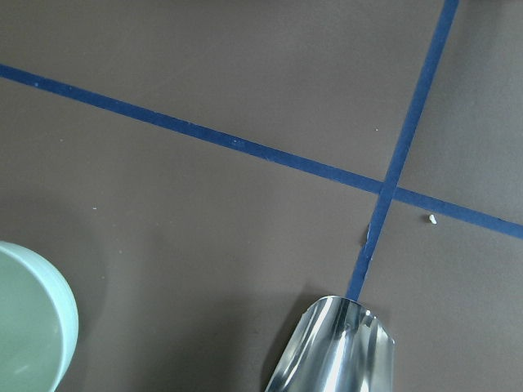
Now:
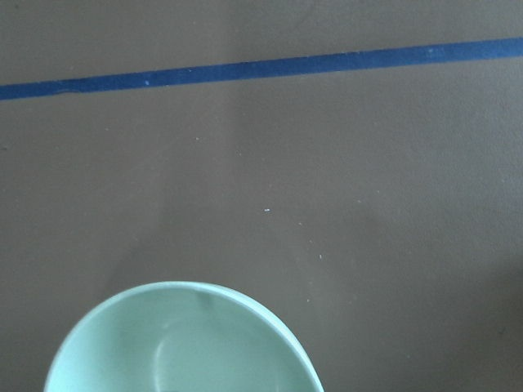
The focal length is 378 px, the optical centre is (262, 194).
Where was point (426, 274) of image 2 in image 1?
[183, 285]
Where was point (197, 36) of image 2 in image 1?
[83, 64]
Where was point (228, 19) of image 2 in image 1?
[109, 61]
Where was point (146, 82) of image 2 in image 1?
[36, 84]
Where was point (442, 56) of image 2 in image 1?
[241, 148]
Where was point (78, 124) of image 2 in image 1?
out of view
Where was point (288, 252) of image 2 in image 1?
[99, 241]
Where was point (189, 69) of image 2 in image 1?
[70, 87]
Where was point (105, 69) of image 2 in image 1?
[8, 60]
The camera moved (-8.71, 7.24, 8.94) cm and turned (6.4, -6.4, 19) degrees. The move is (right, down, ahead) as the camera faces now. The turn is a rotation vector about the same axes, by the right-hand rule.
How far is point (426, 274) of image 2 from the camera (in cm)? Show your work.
Same point in image 1: (183, 285)
Lens distortion: small
With the camera's turn undone = (183, 285) rotated by (-6.4, 6.4, -19) degrees = (265, 344)
Disparity in x = 265 - 426 = -161 px
Pixels from centre = 265 - 262 = 3 px
Depth = (focal length * move right - pixels from centre * move ahead) / disparity = (378 * (-8.71) - 3 * 8.94) / (-161) = (-3292.38 - 26.82) / (-161) = -3319.2 / (-161) = 20.6 cm
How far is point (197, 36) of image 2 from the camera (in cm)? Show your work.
Same point in image 1: (83, 64)
Lens distortion: small
With the camera's turn undone = (83, 64) rotated by (-6.4, 6.4, -19) degrees = (112, 167)
Disparity in y = 167 - 36 = 131 px
Pixels from centre = 167 - 194 = -27 px
Depth = (focal length * move down - pixels from centre * move ahead) / disparity = (378 * 7.24 - (-27) * 8.94) / 131 = (2736.72 - (-241.38)) / 131 = 2978.1 / 131 = 22.7 cm
